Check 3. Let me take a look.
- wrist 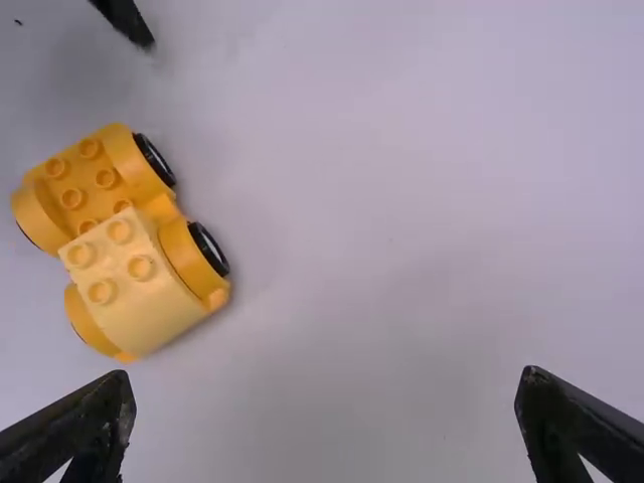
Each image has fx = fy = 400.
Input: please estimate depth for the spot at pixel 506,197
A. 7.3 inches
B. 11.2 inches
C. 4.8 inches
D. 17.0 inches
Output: A
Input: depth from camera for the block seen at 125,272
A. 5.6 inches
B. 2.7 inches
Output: A
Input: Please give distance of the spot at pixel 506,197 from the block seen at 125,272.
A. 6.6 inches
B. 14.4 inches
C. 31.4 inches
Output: A
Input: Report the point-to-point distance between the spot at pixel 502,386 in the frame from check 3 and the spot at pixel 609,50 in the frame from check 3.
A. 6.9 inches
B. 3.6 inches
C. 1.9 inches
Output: A
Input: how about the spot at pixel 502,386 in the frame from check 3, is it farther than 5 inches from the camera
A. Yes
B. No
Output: A
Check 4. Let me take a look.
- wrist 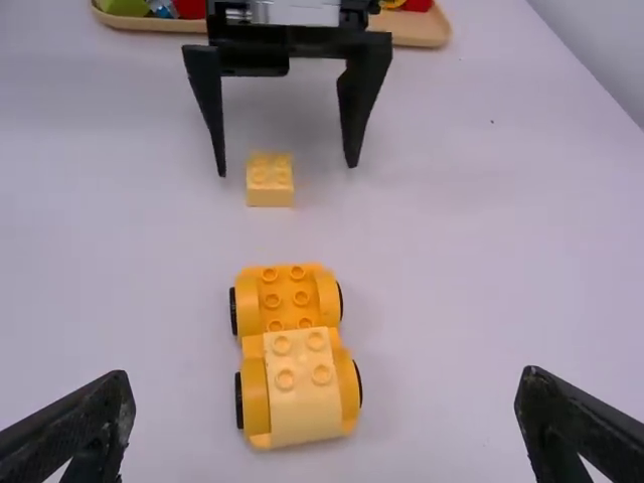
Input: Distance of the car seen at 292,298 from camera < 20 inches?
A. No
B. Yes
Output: B
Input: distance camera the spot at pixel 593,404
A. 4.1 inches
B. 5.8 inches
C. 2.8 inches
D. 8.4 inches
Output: C
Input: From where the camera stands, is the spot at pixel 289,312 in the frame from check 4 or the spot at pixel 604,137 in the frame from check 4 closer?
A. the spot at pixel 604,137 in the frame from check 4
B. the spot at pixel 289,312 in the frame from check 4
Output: B
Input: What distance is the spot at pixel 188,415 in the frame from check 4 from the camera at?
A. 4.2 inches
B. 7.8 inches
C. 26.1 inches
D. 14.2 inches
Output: B
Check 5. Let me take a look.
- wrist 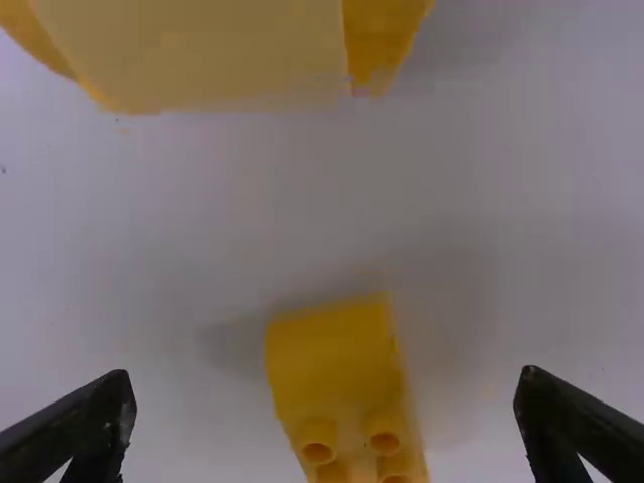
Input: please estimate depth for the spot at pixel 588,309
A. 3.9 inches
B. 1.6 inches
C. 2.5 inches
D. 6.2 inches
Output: A
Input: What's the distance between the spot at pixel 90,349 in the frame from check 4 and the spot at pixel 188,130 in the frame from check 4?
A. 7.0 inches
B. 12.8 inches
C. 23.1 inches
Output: A
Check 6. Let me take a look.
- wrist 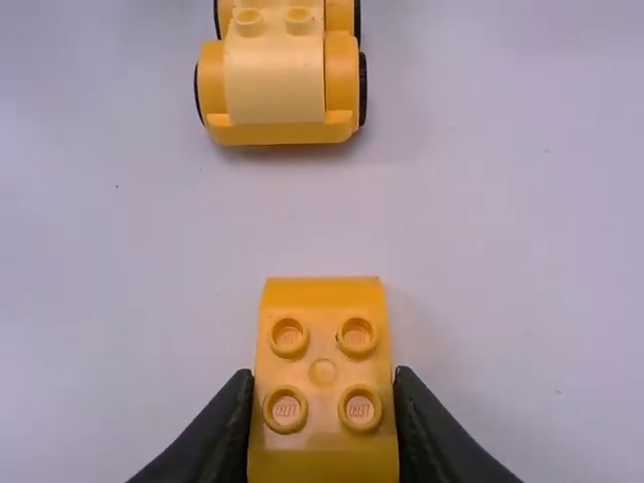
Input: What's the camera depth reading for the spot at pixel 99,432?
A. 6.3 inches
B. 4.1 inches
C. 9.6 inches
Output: B
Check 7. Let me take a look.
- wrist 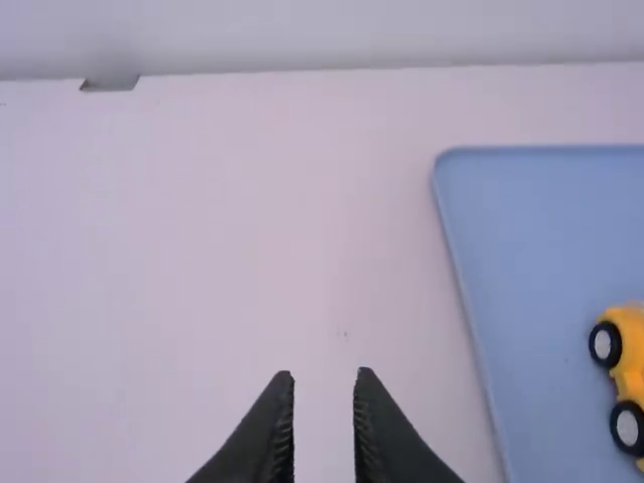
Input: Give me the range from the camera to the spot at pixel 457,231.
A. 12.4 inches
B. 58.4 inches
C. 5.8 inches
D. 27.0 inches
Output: A
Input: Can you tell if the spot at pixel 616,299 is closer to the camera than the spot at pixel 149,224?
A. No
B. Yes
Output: B
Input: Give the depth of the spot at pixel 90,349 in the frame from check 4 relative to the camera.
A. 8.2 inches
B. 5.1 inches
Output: A
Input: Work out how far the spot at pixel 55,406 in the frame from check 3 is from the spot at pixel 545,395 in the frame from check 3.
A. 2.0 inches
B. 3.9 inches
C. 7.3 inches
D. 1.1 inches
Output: B
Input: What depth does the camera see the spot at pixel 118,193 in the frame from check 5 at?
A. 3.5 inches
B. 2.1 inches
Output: A
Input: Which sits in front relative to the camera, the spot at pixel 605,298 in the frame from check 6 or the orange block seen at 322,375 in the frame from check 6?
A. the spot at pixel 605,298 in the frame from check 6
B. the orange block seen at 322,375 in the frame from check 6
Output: B
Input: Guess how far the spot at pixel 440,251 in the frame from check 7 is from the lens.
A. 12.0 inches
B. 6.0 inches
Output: A
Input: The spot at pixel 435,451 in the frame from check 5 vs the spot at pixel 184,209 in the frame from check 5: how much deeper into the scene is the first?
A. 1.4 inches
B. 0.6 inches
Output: A
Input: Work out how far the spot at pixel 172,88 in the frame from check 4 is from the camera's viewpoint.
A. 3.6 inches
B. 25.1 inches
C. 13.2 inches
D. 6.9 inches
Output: C
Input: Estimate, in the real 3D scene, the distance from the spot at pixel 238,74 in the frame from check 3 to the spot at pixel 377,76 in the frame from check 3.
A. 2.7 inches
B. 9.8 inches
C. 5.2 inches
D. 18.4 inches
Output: A
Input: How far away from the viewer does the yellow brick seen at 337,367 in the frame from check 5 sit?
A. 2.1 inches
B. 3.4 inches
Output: B
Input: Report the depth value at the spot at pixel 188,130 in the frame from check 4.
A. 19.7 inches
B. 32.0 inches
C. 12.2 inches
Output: C
